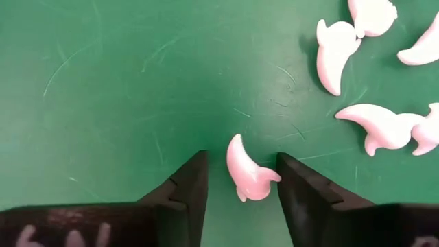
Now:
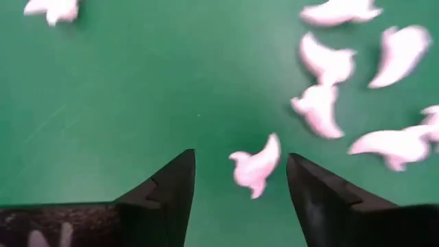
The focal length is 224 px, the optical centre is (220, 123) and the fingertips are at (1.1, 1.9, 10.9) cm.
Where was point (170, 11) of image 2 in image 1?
out of view
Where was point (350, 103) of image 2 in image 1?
[364, 67]
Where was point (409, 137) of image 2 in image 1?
[401, 123]
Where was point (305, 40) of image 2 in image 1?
out of view
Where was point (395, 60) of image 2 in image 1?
[433, 35]
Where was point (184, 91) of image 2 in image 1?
out of view
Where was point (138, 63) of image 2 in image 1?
out of view
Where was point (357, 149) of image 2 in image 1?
[345, 114]
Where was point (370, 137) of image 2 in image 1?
[364, 108]
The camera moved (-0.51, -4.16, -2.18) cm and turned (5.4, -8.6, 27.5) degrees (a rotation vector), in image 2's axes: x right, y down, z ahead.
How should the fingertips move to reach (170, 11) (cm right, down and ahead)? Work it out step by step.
Same point in image 1: out of view, so can't triangulate
Depth ~ 13.5 cm
Right of the camera ~ -3.1 cm
Down from the camera ~ -6.9 cm
Offset = (right, down, depth) - fingertips = (-3.1, -6.9, 13.5) - (1.1, 1.9, 10.9) = (-4.2, -8.8, 2.6) cm
Between the fingers? no
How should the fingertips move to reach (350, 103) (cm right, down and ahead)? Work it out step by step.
Same point in image 1: (364, 67)
Lens distortion: small
Corrected for the turn = (364, 67) rotated by (-5.4, 8.6, -27.5) degrees = (367, 12)
Parallax in y = 12 - 103 = -91 px
Pixels from centre = 12 - 123 = -111 px
Depth = (focal length * move down - pixels from centre * move ahead) / parallax = (224 * (-4.16) - (-111) * (-2.18)) / (-91) = (-931.84 - 241.98) / (-91) = -1173.82 / (-91) = 12.9 cm
Right of the camera = (x - centre x) * depth / focal length = (350 - 220) * 12.9 / 224 = 7.5 cm
Down from the camera = (y - centre y) * depth / focal length = (103 - 123) * 12.9 / 224 = -1.2 cm
Offset = (right, down, depth) - fingertips = (7.5, -1.2, 12.9) - (1.1, 1.9, 10.9) = (6.4, -3.1, 2.0) cm
Between the fingers? no
